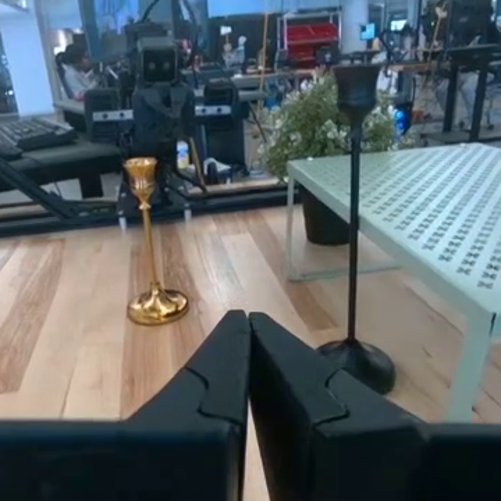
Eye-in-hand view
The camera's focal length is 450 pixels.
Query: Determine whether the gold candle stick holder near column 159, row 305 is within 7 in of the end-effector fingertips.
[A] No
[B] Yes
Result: [A] No
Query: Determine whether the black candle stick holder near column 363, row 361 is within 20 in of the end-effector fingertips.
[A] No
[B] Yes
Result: [B] Yes
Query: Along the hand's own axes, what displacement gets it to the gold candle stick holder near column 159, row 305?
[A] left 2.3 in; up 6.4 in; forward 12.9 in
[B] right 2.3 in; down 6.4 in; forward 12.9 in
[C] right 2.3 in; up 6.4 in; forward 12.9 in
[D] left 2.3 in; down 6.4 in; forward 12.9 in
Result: [D] left 2.3 in; down 6.4 in; forward 12.9 in
